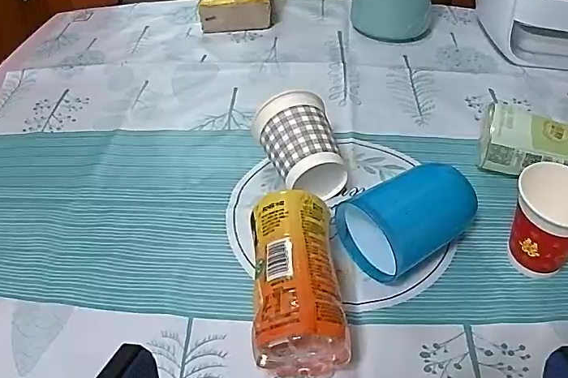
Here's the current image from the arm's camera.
From which side of the photo should a sideways-moving cover start so that the blue plastic cup at 409,221 stays visible longer than the green packet at 535,139, left or right?
right
Suppose a robot labels objects in order along a horizontal pass, and the grey checked paper cup at 301,143 gets a later label than the blue plastic cup at 409,221. Did it start at the left or right?
right
On a mirror-reversed display of this view, which side of the red paper cup at 552,219 would the grey checked paper cup at 301,143 show up on, left or right?
right
Suppose the green packet at 535,139 gets nudged to the right in the picture; would it end up more centred?
no
Which way should the gripper drift, left or right, to steer clear of the red paper cup at 552,219?
left
